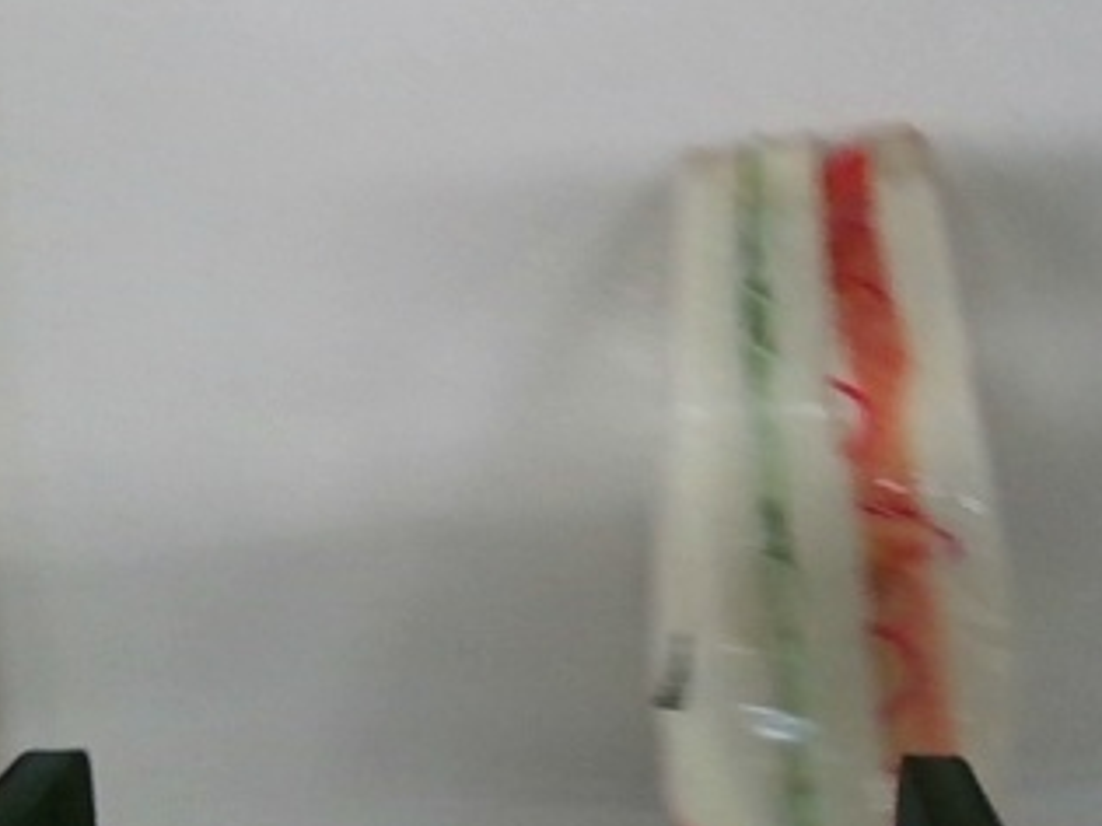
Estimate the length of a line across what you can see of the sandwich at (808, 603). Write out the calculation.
True span ≈ 5.6 cm
Endpoints: (652, 603), (1009, 603)
Span in pixels = 1009 − 652 = 357 px
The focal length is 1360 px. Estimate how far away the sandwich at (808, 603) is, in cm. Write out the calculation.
Depth = focal length × true span ÷ span in pixels = 1360 × 5.6 ÷ 357 = 21.3 cm
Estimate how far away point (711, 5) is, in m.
0.264
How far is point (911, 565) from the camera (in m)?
0.210
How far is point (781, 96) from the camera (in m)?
0.268
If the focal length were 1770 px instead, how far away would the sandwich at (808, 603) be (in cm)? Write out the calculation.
Depth = focal length × true span ÷ span in pixels = 1770 × 5.6 ÷ 357 = 27.8 cm
